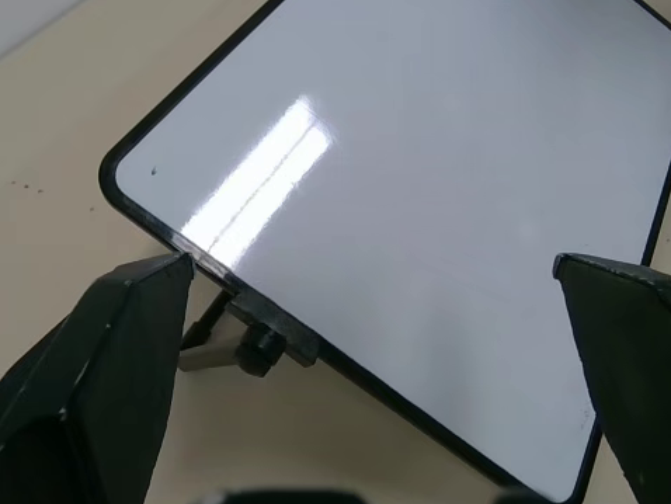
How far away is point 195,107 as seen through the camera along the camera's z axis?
17.1 centimetres

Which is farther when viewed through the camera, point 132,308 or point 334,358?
point 334,358

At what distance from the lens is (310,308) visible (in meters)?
0.167

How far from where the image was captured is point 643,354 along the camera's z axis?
0.077m

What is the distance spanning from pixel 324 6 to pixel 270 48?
0.032 meters

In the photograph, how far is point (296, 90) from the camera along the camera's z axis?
18.7 cm

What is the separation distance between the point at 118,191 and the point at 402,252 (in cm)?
9.0

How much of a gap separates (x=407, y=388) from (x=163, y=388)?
3.90 inches

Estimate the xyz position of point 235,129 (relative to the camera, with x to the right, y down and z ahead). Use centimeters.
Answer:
(-3.2, -3.9, 17.4)

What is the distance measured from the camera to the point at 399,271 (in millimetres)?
181

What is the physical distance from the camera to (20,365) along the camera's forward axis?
0.064 metres

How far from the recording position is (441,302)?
0.182m

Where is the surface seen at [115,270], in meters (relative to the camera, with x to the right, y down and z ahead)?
(-0.033, 0.003, 0.083)

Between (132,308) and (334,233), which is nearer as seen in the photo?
(132,308)

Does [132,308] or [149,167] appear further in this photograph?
[149,167]

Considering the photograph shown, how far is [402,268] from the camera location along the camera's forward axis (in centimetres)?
18.1

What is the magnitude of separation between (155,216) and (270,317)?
4.4 centimetres
